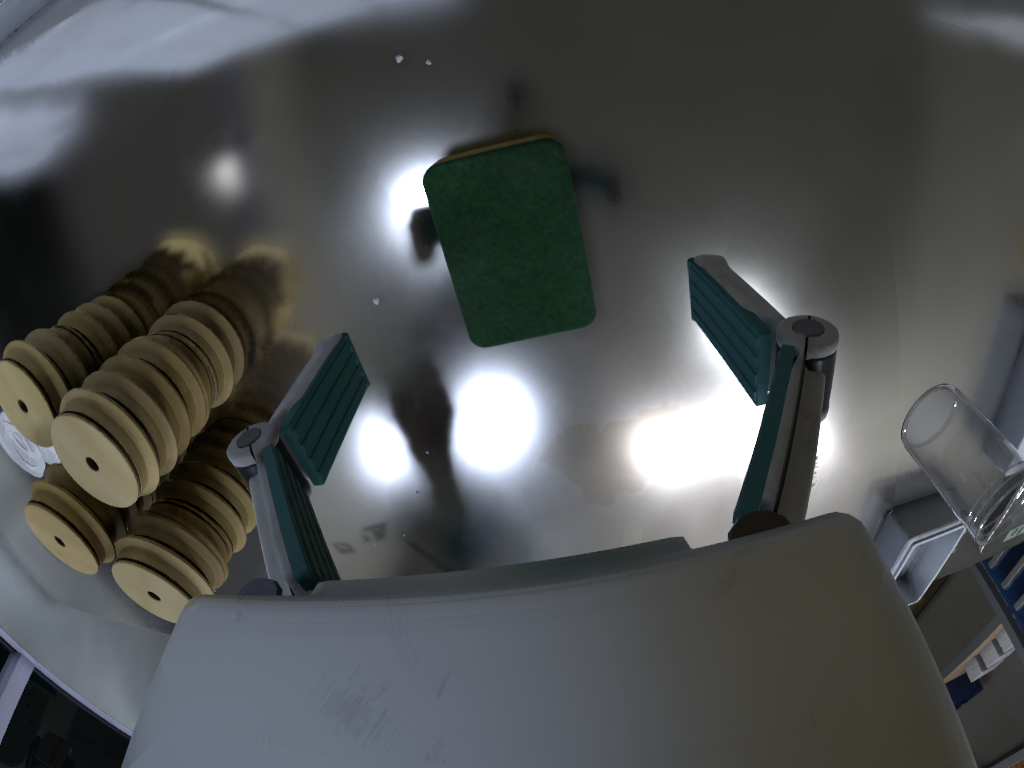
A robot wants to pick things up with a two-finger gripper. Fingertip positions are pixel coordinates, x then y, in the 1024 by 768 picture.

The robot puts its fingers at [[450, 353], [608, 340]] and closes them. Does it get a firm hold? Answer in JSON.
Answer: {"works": false, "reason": "slips"}

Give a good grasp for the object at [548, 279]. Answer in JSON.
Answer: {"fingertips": [[431, 255], [598, 218]]}

